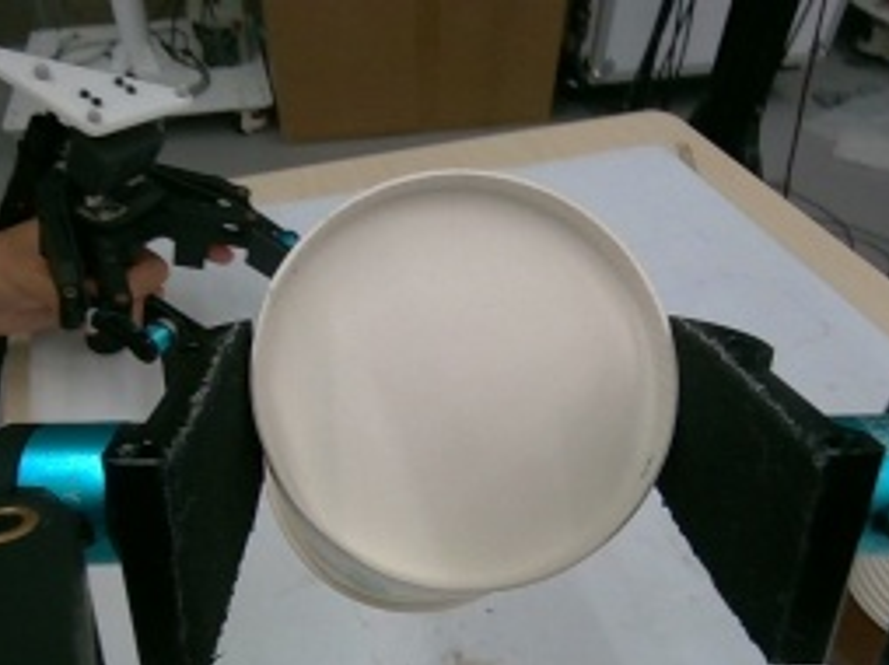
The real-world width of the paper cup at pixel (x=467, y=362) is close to 2.2 inches.
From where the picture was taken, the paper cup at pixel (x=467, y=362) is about 4.0 inches away.
